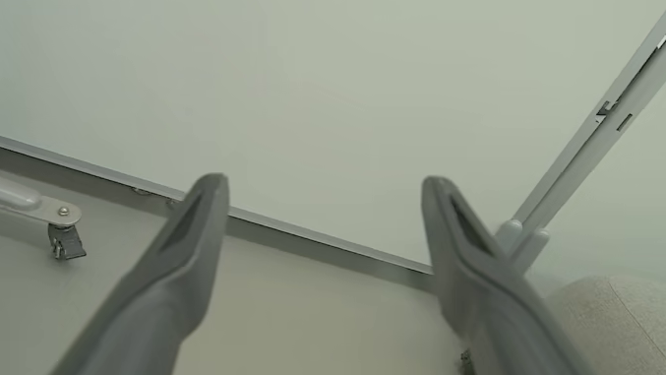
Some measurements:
### Looking at this photo, would you say point column 493, row 22 is nearer to the camera than point column 536, row 217? True or false?
true

### Taking depth into account, what's the distance between point column 493, row 22 and point column 235, row 131? A rough figure will do.
about 425 mm

### Please report the distance between the lens and point column 235, row 131. A rough figure will do.
about 765 mm

### Point column 485, row 106: more than 590 mm from the lens or not? True or false?
true

### Compare the depth of point column 568, row 215 and point column 453, row 261; which is closer to the camera?
point column 453, row 261

### how far between point column 485, row 106 and point column 536, row 217
A rough figure will do.
about 270 mm

### Estimate how far from the lens point column 441, row 116 is. A rough figure will do.
about 785 mm

